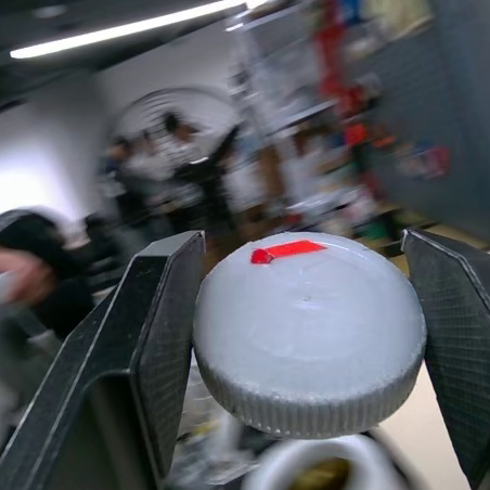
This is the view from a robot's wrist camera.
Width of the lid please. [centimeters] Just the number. 4.4
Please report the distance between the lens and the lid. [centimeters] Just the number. 8.0
